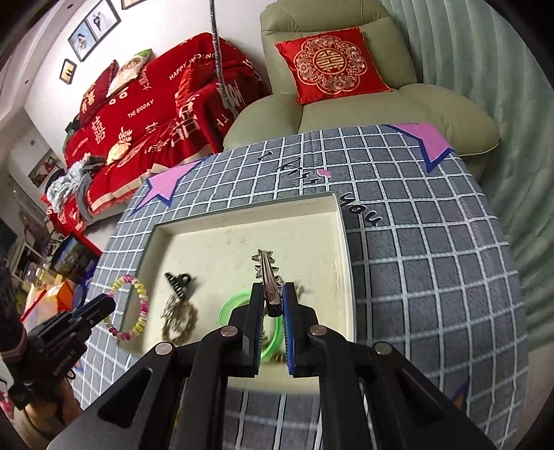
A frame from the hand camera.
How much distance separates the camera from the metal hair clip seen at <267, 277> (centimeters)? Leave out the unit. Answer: 13.3
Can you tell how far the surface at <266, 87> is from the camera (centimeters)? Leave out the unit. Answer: 122.2
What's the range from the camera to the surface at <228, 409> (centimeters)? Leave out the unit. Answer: 16.5
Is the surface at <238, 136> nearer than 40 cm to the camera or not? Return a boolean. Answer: False
